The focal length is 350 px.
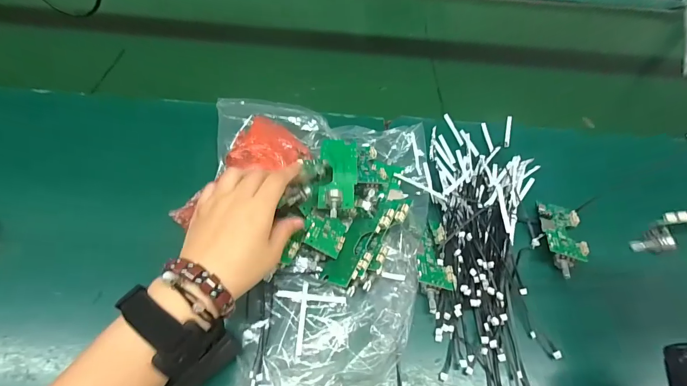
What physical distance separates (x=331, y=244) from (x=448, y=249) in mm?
121

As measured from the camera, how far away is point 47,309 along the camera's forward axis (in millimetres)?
314

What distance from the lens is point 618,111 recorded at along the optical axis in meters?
0.88

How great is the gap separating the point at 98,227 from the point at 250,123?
0.22 m

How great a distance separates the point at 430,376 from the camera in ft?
0.99

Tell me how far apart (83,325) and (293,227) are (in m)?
0.21

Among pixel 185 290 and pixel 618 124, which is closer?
pixel 185 290

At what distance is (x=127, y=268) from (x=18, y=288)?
0.300 feet

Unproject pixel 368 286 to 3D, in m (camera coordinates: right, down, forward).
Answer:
(0.024, 0.089, 0.333)

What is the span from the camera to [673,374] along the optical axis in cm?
25.0

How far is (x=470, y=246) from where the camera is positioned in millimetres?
357

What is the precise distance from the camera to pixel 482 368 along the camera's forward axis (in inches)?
12.18

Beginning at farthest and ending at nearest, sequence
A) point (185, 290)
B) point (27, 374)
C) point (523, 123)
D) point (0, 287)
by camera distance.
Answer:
point (523, 123) > point (0, 287) > point (27, 374) > point (185, 290)

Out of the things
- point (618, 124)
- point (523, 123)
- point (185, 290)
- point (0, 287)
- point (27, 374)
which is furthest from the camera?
point (523, 123)

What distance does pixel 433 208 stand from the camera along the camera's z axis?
1.303 feet

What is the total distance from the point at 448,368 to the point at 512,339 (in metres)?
0.07

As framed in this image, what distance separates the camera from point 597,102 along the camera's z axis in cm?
90.9

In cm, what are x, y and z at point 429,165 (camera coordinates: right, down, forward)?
(10.6, -3.3, 44.0)

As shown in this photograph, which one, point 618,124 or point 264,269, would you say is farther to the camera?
point 618,124

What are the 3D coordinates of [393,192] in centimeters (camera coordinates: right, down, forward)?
(5.5, 0.0, 38.8)

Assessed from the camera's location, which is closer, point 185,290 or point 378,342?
point 185,290

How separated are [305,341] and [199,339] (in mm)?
98

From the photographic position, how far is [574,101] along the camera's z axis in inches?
37.37
